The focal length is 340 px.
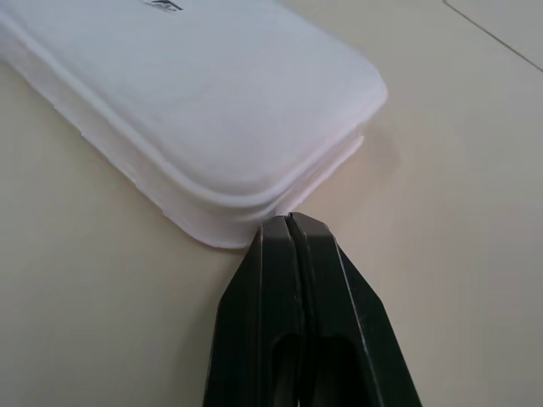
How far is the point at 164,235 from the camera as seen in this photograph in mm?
97

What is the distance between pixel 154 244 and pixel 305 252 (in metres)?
0.049

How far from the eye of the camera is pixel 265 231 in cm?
7.3

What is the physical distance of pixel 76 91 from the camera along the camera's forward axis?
9.4 cm

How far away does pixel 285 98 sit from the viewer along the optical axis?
96mm

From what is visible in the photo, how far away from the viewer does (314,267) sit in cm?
6.5

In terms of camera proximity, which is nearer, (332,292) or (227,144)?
(332,292)

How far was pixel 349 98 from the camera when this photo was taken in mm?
101

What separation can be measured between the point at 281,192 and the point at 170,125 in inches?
1.30

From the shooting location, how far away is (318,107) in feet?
0.316

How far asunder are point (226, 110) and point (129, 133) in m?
0.026

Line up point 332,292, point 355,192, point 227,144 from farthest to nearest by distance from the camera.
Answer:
1. point 355,192
2. point 227,144
3. point 332,292

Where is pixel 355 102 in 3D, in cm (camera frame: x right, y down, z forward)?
(2.6, -3.0, 10.0)

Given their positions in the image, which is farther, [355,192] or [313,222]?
[355,192]

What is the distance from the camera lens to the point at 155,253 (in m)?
0.095

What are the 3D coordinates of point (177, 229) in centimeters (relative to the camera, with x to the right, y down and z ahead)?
(-2.6, 0.8, 9.7)

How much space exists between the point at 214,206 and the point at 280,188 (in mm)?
17

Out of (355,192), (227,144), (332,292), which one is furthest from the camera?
(355,192)

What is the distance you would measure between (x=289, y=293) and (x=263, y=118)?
0.162ft

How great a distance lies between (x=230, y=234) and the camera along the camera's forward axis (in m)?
0.090

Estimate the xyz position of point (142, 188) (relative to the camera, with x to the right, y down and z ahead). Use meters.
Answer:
(-0.037, -0.004, 0.100)
